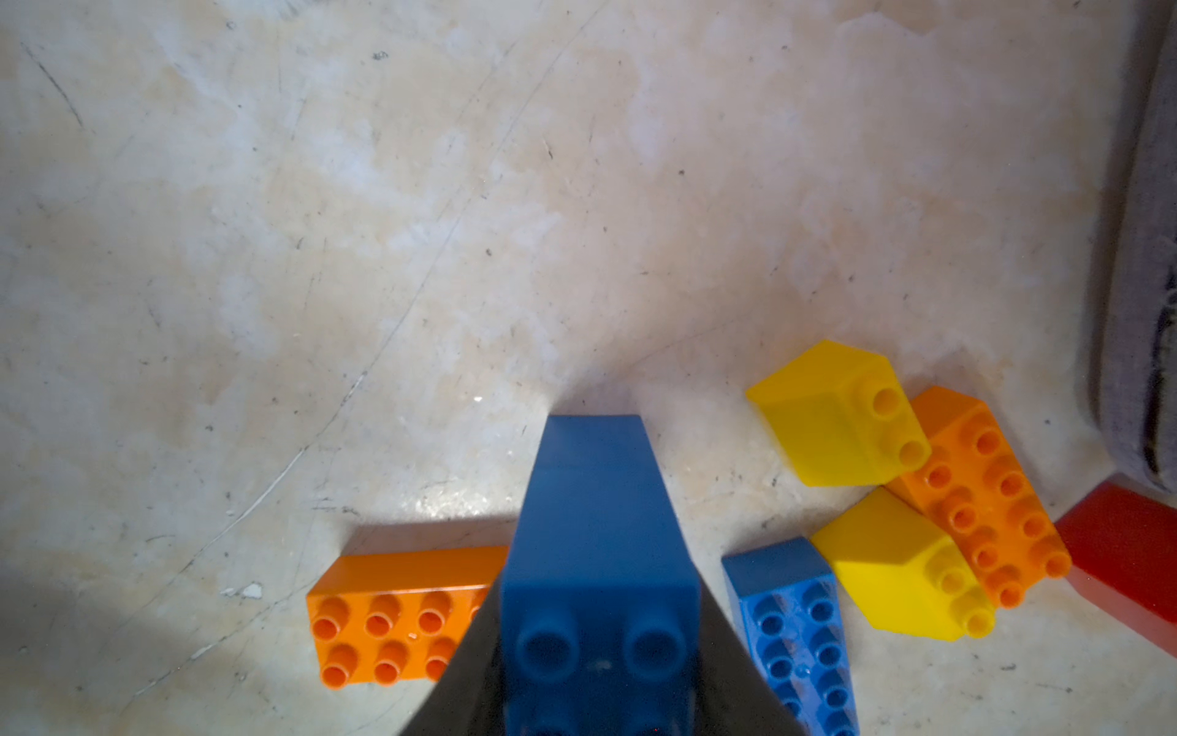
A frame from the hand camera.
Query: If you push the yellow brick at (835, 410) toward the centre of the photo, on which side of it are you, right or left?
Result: right
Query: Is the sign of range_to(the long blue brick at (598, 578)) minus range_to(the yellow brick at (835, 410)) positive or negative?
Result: negative
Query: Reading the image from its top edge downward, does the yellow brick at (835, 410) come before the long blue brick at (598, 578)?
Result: yes
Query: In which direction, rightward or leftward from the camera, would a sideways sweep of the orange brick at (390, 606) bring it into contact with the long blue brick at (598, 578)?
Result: rightward
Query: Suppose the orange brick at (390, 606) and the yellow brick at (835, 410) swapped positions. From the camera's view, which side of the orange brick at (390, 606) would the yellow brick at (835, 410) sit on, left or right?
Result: left
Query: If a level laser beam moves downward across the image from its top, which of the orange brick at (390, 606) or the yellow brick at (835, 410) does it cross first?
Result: the yellow brick
